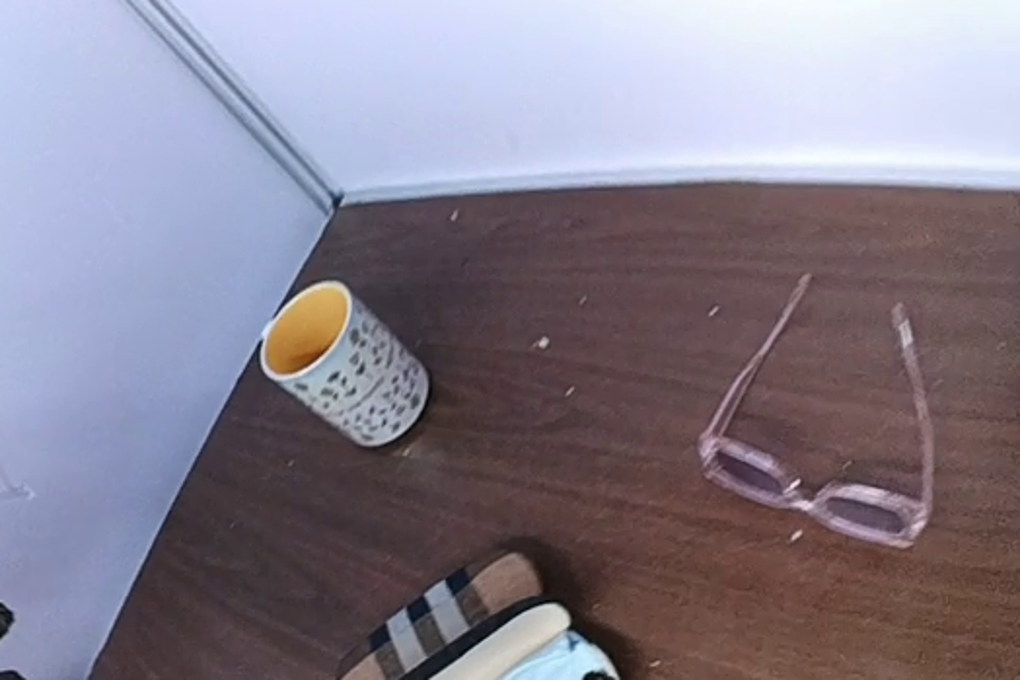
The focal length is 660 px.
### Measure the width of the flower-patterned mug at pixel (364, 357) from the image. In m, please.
0.084

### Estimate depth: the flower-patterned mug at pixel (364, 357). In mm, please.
491

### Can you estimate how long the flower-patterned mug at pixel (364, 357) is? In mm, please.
141

